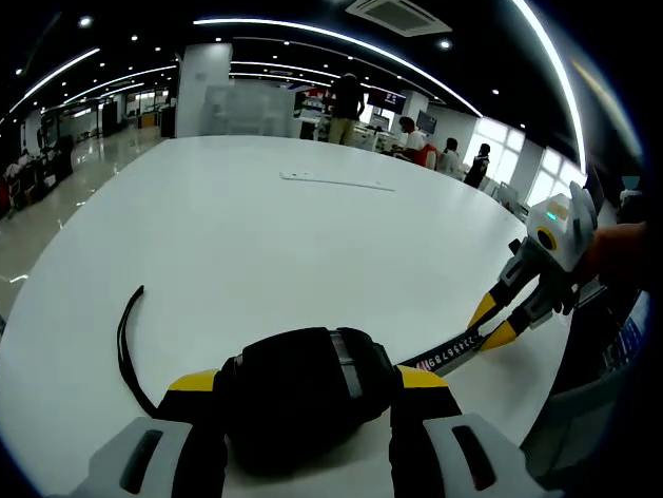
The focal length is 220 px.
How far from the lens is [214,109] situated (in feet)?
2.843

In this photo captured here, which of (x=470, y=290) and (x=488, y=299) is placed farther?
(x=470, y=290)

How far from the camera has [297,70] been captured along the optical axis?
4810 mm

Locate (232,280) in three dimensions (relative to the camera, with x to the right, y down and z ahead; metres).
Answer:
(-0.095, 0.029, 0.199)

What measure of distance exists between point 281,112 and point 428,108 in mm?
7046

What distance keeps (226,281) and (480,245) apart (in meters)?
0.495

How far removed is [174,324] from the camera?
0.143m

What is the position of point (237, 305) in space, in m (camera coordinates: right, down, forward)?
(-0.081, 0.049, 0.178)

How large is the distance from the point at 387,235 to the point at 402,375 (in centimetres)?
26.4

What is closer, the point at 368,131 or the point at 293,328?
the point at 293,328

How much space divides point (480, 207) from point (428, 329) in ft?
2.608

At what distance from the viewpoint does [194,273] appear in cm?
19.2

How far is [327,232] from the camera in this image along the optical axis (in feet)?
0.996

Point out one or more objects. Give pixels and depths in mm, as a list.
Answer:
- black case (305, 391): 68 mm

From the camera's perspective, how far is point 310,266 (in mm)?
241

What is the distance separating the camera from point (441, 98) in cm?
496.1

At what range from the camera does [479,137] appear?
15.299 feet

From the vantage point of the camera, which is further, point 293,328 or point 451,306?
point 451,306
